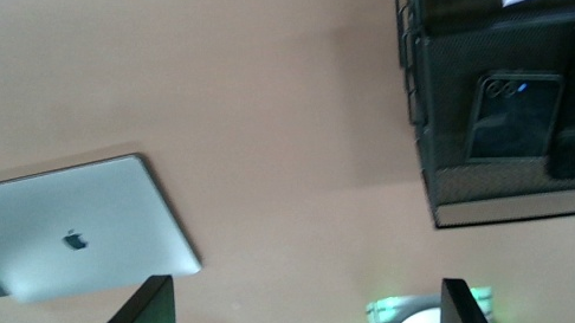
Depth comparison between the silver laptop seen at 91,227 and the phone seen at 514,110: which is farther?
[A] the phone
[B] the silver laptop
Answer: B
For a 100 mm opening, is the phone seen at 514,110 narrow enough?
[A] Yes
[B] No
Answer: A
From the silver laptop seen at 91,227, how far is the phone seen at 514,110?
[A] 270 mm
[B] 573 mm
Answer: B
